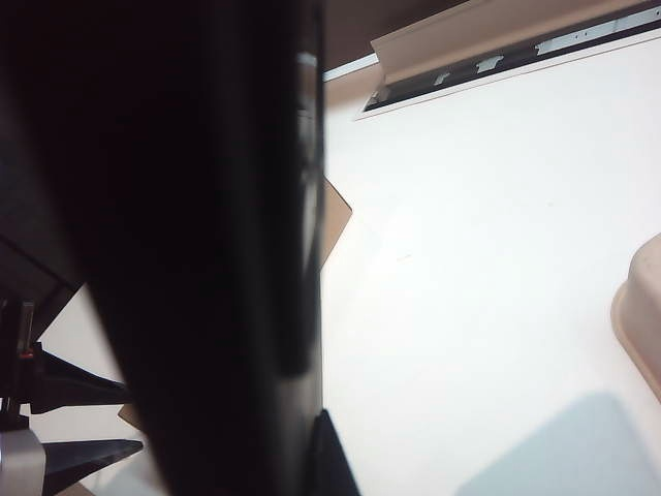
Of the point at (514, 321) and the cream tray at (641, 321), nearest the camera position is the cream tray at (641, 321).
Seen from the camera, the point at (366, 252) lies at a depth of 474 mm.
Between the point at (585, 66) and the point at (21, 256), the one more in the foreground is the point at (585, 66).
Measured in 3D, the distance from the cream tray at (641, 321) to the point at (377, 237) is 256 mm.
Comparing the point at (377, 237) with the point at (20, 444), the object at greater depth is the point at (377, 237).
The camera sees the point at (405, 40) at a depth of 675 mm.
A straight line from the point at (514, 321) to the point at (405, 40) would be 490 mm long.
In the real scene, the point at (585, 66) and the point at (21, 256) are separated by 2409 mm, point to point.
